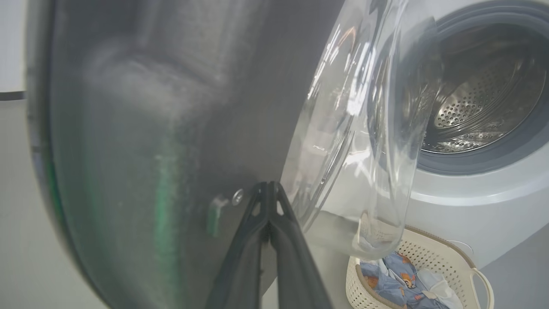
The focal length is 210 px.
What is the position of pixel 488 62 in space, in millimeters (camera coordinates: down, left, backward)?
(-151, -375, -354)

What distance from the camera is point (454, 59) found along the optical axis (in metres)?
0.369

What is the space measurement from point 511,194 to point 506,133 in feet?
0.469

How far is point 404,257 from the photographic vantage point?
0.563 metres

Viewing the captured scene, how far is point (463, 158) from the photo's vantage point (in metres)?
0.445

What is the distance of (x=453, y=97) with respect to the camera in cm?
41.0

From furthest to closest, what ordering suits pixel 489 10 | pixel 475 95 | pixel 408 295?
1. pixel 408 295
2. pixel 475 95
3. pixel 489 10

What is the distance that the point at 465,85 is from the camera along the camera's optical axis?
39.1cm

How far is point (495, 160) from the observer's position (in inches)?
16.46

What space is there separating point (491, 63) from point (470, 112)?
97mm

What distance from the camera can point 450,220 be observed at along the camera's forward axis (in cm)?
50.9

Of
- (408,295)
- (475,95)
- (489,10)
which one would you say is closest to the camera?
(489,10)

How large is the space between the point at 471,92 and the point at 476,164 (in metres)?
0.157

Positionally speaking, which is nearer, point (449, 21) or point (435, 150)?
point (449, 21)

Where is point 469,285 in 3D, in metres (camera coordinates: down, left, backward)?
(0.316, -0.445, -0.457)

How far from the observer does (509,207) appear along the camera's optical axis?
437 millimetres

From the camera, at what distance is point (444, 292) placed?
45.8cm

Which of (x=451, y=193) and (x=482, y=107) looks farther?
(x=451, y=193)

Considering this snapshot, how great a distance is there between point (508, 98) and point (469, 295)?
16.82 inches

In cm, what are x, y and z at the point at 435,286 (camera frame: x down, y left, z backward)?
(32.8, -37.7, -47.8)

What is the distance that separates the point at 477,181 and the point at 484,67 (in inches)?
9.82

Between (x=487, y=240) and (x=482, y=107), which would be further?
(x=487, y=240)

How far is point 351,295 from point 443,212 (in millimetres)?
301
